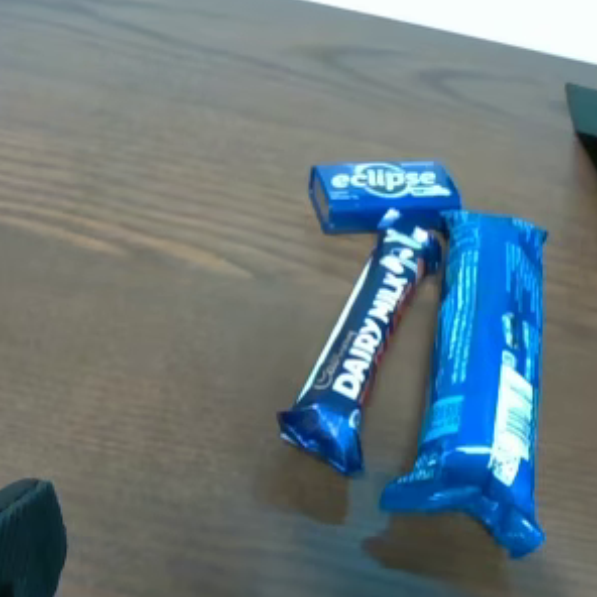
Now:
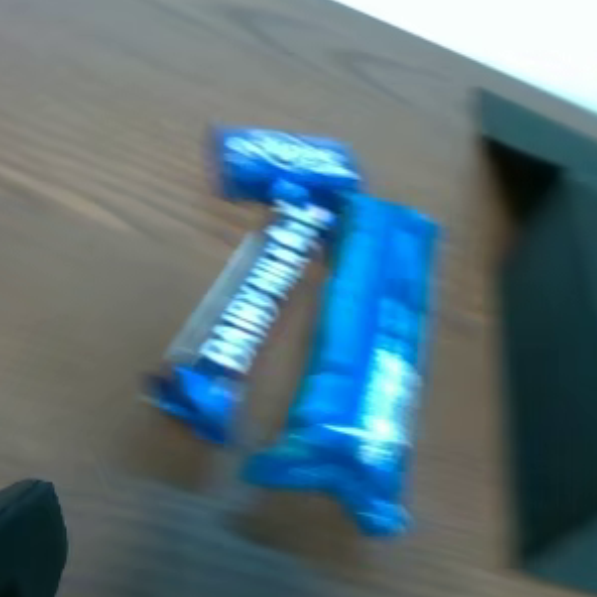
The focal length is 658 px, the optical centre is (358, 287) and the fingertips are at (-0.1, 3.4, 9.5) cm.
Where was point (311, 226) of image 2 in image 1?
[419, 251]
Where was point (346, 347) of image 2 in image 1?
[466, 367]
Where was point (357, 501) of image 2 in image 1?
[495, 520]
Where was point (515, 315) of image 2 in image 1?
out of view
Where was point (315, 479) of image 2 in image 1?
[452, 501]
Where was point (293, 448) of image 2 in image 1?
[429, 474]
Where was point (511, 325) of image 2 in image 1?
out of view
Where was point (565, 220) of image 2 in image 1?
out of view
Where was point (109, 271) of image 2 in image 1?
[237, 318]
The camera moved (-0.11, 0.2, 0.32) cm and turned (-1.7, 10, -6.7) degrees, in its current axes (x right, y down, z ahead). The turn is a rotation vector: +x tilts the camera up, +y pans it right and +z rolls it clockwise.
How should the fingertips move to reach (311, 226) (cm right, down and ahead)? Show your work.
Match in image 1: (419, 251)
Lens distortion: small
Corrected for the turn = (419, 251) rotated by (1.7, -10, 6.7) degrees = (309, 232)
Parallax in y = 232 - 226 = 6 px, too small to triangulate
Depth by eye ≈ 31.4 cm
Right of the camera = (x - centre x) * depth / focal length = (311 - 358) * 31.4 / 658 = -2.2 cm
Down from the camera = (y - centre y) * depth / focal length = (226 - 287) * 31.4 / 658 = -2.9 cm
Offset = (right, down, depth) - fingertips = (-2.2, -2.9, 31.4) - (-0.1, 3.4, 9.5) = (-2.1, -6.3, 21.9) cm
Is that point where the fingertips would close? no
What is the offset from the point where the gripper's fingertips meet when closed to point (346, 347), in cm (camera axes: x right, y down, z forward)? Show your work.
Match in image 1: (466, 367)
Lens distortion: small
Corrected for the turn = (466, 367) rotated by (1.7, -10, 6.7) degrees = (342, 352)
Parallax in y = 352 - 347 = 5 px, too small to triangulate
Depth by eye ≈ 25.3 cm
Right of the camera = (x - centre x) * depth / focal length = (346 - 358) * 25.3 / 658 = -0.5 cm
Down from the camera = (y - centre y) * depth / focal length = (347 - 287) * 25.3 / 658 = 2.3 cm
Offset = (right, down, depth) - fingertips = (-0.5, 2.3, 25.3) - (-0.1, 3.4, 9.5) = (-0.4, -1.1, 15.8) cm
Is that point where the fingertips would close? no
